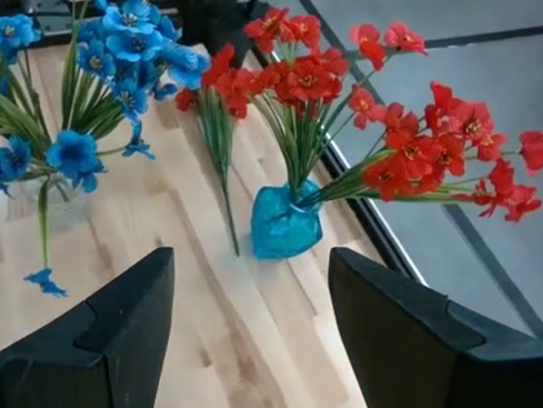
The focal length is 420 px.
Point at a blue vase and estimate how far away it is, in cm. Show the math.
Location: (285, 226)
Endpoints: (251, 226), (318, 216)
Size in the image = sqrt((318 - 251)^2 + (226 - 216)^2) = 68 px
Actual size: about 8.2 cm
Distance = focal length * actual size / size in the image = 420 * 8.2 / 68 = 50.6 cm
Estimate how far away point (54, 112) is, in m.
0.59
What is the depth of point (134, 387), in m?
0.07
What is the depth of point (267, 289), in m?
0.52
